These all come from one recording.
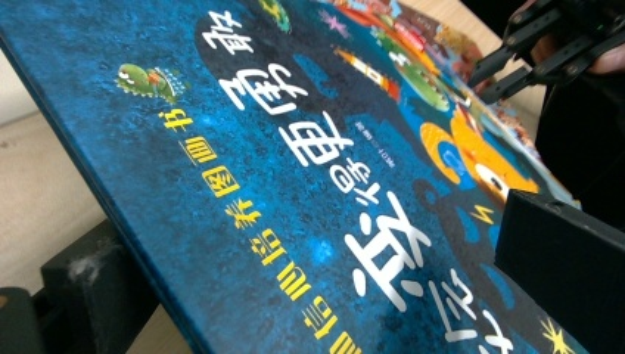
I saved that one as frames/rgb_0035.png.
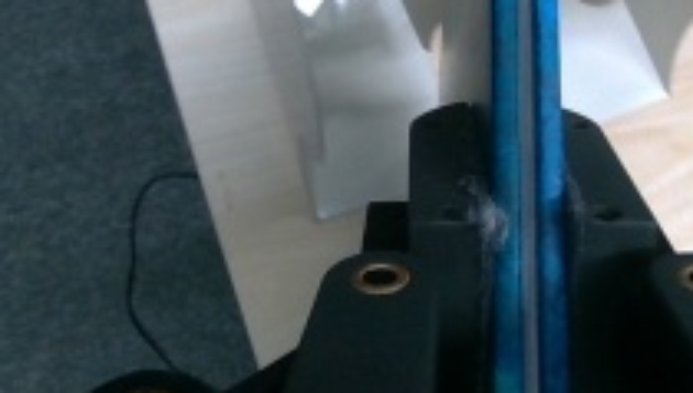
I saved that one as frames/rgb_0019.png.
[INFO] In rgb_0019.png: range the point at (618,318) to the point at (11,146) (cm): 105
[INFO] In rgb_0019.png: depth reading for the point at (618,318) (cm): 8
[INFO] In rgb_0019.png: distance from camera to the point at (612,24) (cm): 42
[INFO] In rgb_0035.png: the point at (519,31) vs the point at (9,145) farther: point at (519,31)
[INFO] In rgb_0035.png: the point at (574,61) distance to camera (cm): 26
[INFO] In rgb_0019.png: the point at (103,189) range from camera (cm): 101
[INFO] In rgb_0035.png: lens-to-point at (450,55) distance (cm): 31
